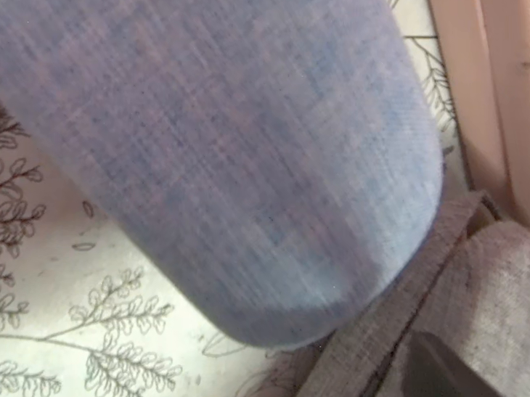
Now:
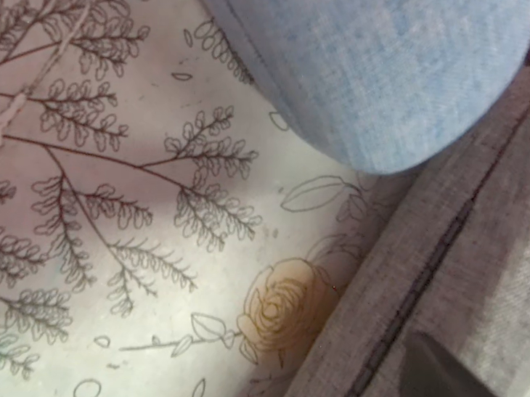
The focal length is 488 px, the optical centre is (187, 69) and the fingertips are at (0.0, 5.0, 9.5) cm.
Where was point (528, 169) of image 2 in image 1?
[445, 328]
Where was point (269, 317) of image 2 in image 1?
out of view
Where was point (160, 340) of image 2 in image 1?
out of view
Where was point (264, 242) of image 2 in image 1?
[186, 390]
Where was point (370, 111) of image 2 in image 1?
[256, 309]
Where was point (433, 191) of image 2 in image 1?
[356, 337]
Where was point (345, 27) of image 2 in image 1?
[214, 246]
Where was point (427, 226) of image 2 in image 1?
[349, 379]
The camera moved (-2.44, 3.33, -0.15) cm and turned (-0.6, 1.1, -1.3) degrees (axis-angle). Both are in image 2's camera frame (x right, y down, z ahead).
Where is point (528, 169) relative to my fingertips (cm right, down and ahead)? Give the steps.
Same point in image 1: (445, 328)
Lens distortion: small
Corrected for the turn = (445, 328) rotated by (0.6, -1.1, 1.3) degrees = (426, 325)
Shift in y = 325 - 169 = 156 px
Pixels from centre = 325 - 69 = 256 px
Depth = (focal length * move down - pixels from centre * move ahead) / shift = (488 * 3.33 - 256 * (-0.15)) / 156 = (1625.04 - (-38.4)) / 156 = 1663.44 / 156 = 10.7 cm
Right of the camera: about 7.5 cm
Down from the camera: about 2.0 cm
Offset = (right, down, depth) - fingertips = (7.5, 2.0, 10.7) - (0.0, 5.0, 9.5) = (7.5, -3.0, 1.2) cm
Would closing now pinch that exact spot? no
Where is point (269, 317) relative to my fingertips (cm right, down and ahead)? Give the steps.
Same point in image 1: out of view, so can't triangulate
Estimated depth: about 13.2 cm
Right of the camera: about 2.2 cm
Down from the camera: about 6.3 cm
Offset = (right, down, depth) - fingertips = (2.2, 6.3, 13.2) - (0.0, 5.0, 9.5) = (2.2, 1.3, 3.7) cm
Would closing now pinch that exact spot? no
